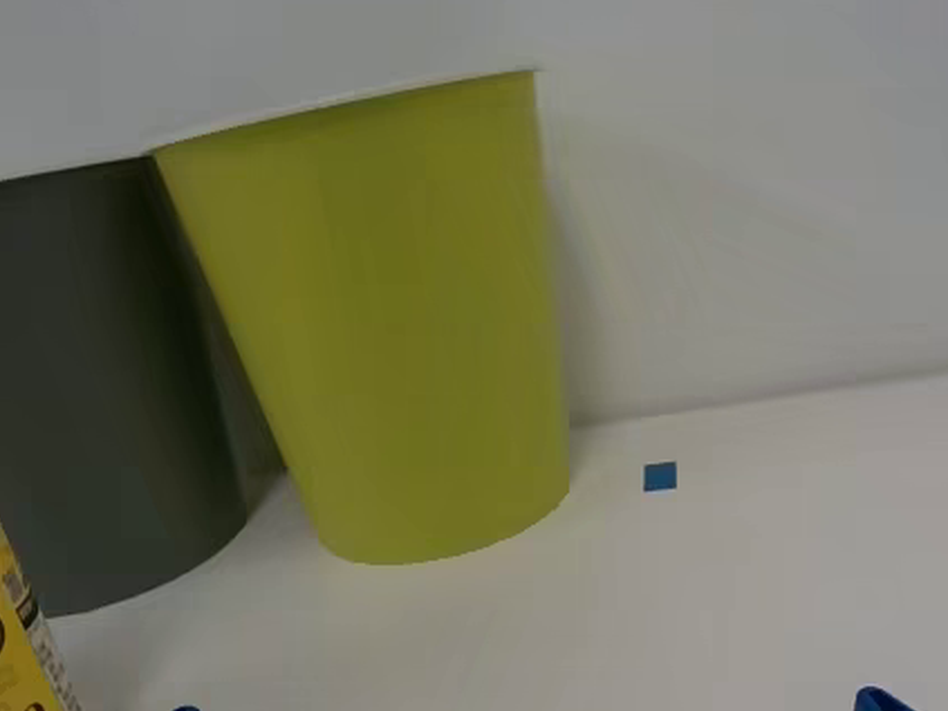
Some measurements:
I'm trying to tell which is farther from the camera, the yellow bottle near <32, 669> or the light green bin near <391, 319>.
The light green bin

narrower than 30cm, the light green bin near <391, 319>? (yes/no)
Yes

